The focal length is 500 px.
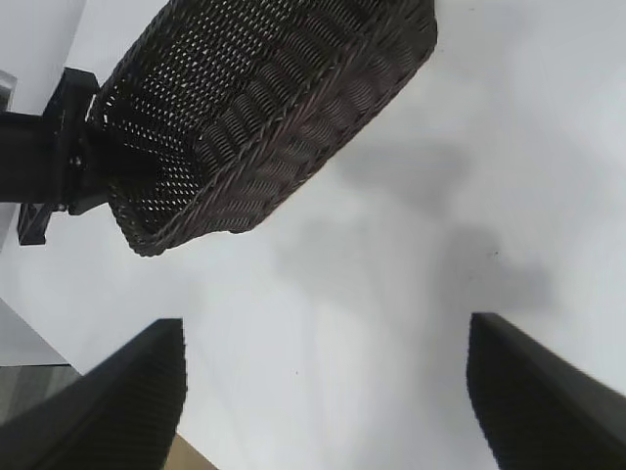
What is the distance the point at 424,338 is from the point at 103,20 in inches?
23.51

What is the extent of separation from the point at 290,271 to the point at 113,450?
32.0 centimetres

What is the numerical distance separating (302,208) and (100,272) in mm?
263

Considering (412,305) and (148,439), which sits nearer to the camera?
(148,439)

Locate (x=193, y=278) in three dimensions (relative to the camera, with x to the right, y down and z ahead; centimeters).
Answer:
(-11.3, 5.0, 46.2)

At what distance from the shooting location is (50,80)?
70.9cm

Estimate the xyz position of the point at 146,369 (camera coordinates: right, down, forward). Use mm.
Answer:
(-33, 28, 98)

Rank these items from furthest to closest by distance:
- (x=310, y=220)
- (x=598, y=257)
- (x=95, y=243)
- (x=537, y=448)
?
(x=95, y=243) → (x=310, y=220) → (x=598, y=257) → (x=537, y=448)

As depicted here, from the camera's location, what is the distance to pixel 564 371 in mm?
90

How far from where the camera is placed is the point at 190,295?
18.12 inches

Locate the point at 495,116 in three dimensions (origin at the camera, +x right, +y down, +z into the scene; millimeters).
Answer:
(123, -75, 348)

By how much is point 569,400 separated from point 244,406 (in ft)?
1.156

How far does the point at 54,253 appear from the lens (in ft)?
1.962

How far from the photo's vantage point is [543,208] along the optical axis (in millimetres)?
317

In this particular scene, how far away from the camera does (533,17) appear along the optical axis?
35.2 cm

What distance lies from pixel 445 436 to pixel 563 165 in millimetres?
184

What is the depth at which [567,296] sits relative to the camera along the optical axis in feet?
0.981

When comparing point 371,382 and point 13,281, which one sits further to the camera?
point 13,281

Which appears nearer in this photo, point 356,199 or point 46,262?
point 356,199

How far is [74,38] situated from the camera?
2.288 ft

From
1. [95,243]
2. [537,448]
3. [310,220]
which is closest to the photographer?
[537,448]

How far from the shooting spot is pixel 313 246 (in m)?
0.400

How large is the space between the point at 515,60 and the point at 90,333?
470 millimetres
